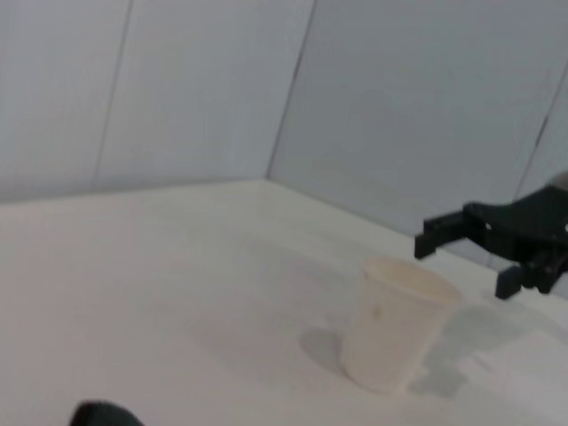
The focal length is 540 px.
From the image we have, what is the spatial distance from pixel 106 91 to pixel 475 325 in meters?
0.461

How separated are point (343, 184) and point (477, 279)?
0.260 meters

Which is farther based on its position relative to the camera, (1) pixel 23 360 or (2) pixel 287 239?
(2) pixel 287 239

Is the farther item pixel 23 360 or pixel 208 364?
pixel 208 364

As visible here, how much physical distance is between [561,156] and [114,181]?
59.8 centimetres

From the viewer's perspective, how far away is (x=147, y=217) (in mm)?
574

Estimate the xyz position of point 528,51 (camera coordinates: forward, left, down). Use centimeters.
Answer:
(76.1, -34.8, -22.9)

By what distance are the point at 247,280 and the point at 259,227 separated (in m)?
0.177

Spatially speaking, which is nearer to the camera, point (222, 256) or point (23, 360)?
point (23, 360)

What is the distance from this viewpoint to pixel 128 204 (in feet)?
1.953

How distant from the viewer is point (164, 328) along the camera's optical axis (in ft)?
1.229

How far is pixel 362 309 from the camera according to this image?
0.376m

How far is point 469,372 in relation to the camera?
0.462m

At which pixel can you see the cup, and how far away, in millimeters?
(395, 324), 359 millimeters

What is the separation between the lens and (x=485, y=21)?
78.0 cm

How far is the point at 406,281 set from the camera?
1.345ft

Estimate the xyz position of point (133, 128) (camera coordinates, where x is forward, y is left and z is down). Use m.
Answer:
(0.628, 0.167, -0.101)

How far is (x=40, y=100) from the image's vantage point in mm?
510
